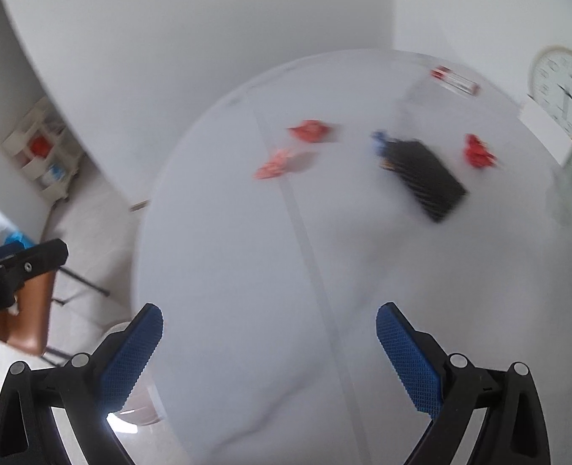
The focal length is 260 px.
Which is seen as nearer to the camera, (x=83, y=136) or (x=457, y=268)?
(x=457, y=268)

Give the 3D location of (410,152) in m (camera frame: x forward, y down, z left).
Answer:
(0.344, -0.118, -0.188)

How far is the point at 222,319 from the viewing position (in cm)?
28.0

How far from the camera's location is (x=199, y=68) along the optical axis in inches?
35.91

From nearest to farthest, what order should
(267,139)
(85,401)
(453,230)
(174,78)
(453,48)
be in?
1. (85,401)
2. (453,230)
3. (267,139)
4. (453,48)
5. (174,78)

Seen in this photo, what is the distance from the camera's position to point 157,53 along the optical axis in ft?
2.589

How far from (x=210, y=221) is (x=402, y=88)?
1.782 ft

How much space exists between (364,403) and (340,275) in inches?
5.80

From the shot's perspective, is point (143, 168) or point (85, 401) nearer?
point (85, 401)

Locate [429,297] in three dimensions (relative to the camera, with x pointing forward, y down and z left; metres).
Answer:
(0.264, 0.075, -0.168)

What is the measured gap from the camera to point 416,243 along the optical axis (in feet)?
0.996

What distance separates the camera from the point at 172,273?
12.57 inches

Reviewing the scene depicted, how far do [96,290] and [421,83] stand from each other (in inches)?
63.48

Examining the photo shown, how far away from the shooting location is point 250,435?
0.204 meters

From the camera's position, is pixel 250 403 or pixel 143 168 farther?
pixel 143 168

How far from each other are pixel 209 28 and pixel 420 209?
3.360 feet

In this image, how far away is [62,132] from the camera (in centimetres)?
159.2

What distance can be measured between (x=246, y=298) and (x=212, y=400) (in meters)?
0.125

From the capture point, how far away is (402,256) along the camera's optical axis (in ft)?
0.974

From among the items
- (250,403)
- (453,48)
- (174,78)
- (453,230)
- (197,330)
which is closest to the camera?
(250,403)

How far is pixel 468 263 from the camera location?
27.7 centimetres

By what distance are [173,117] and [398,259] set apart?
117.4cm

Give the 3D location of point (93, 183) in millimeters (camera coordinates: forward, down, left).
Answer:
(1714, -414, 1594)
